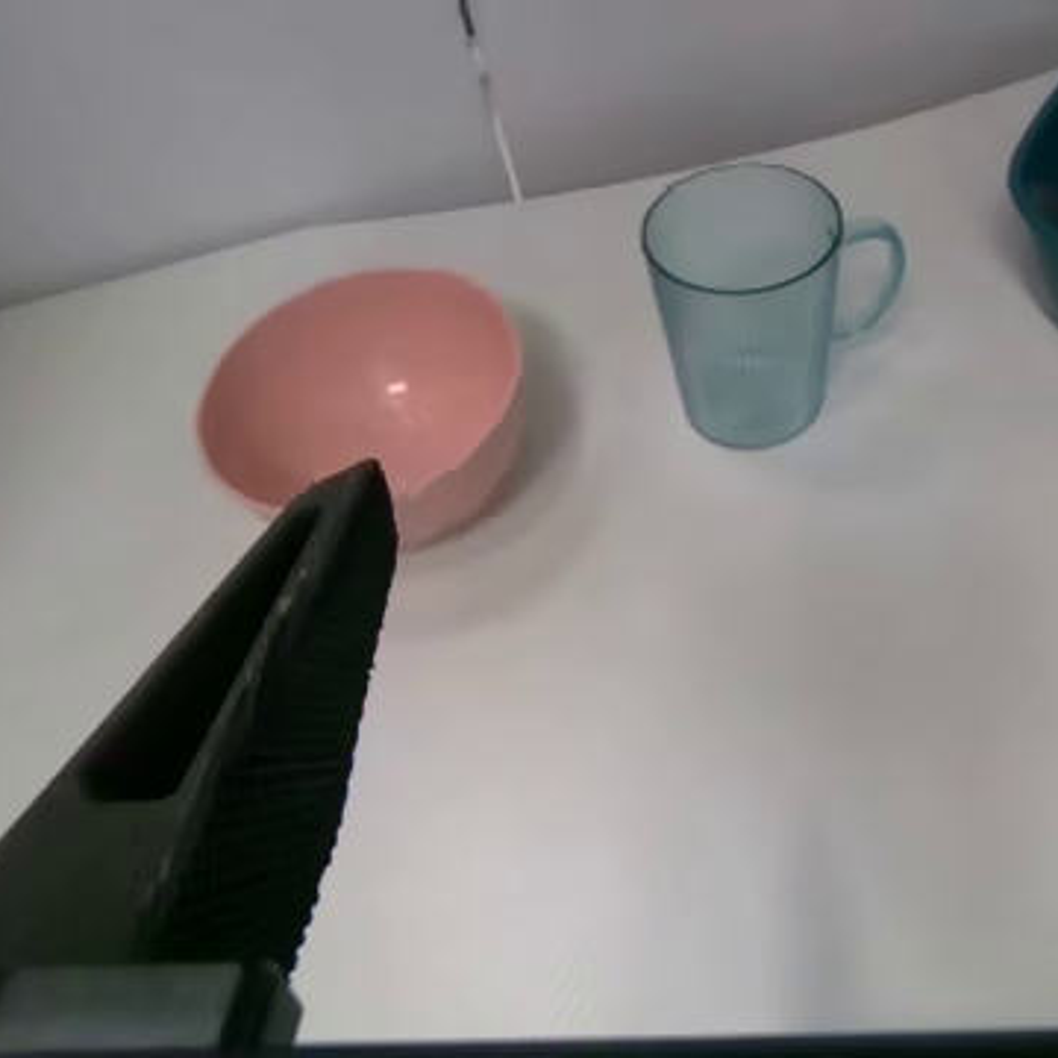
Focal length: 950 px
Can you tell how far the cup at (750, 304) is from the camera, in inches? 14.9 inches
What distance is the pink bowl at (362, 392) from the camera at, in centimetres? 49.1 centimetres
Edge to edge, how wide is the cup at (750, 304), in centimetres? 8.0 centimetres
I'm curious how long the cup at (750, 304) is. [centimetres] 12.3 centimetres
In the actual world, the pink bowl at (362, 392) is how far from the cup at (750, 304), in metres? 0.223 metres
